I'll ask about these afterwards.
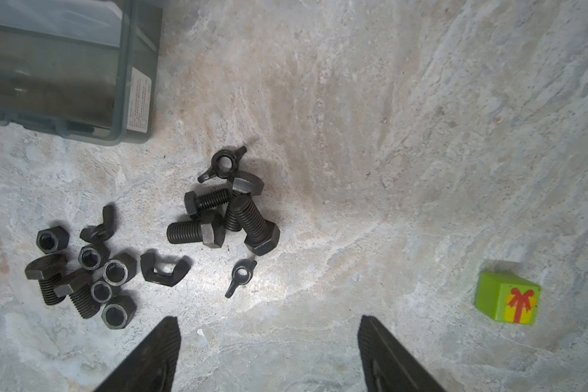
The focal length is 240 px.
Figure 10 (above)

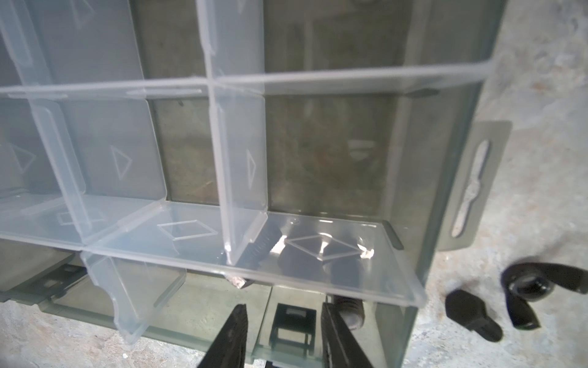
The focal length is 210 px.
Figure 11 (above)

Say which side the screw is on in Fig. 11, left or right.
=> right
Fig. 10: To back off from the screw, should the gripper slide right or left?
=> right
